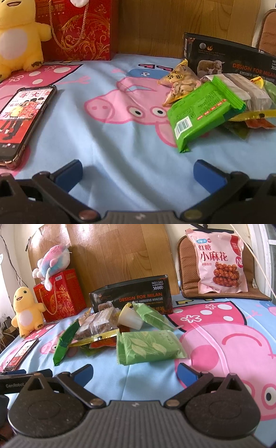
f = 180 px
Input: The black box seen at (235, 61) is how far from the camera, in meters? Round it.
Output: Approx. 0.26 m.
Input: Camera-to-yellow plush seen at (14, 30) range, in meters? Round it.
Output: Approx. 0.28 m.
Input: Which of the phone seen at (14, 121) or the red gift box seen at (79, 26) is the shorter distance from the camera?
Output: The phone.
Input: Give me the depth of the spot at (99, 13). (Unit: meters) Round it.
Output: Approx. 0.35 m.
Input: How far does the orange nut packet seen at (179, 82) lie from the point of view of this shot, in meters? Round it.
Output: Approx. 0.23 m.
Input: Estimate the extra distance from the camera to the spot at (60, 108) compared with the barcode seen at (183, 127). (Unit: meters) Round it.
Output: Approx. 0.05 m.
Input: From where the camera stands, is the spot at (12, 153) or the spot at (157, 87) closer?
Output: The spot at (12, 153).
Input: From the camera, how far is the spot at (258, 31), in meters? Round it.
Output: Approx. 0.41 m.
